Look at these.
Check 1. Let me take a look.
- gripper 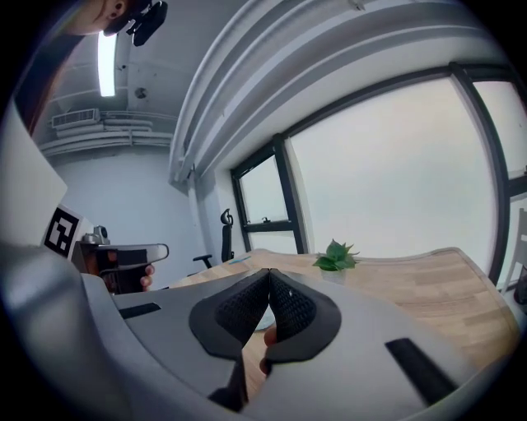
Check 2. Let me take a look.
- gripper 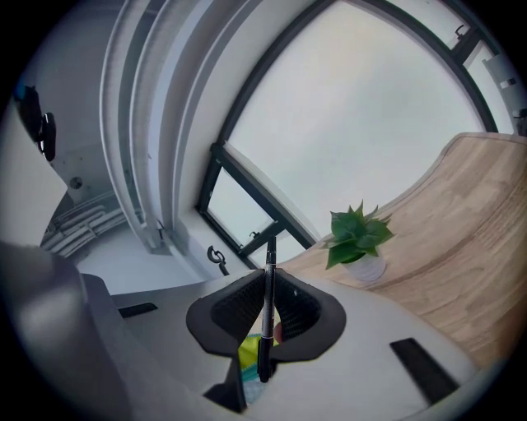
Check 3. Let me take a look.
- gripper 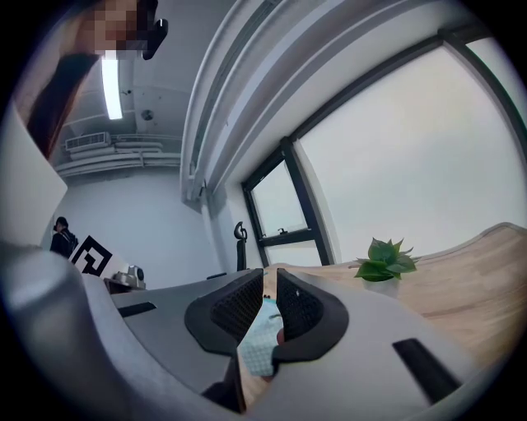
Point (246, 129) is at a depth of 107.7 centimetres.
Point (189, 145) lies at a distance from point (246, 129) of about 57.7 centimetres.
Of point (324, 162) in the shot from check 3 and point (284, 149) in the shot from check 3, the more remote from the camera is point (284, 149) in the shot from check 3.
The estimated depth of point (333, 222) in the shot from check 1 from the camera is 94.5 centimetres.
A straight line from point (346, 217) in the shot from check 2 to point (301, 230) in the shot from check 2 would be 70.3 centimetres long.
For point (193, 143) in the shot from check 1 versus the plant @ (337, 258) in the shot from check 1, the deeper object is point (193, 143) in the shot from check 1.
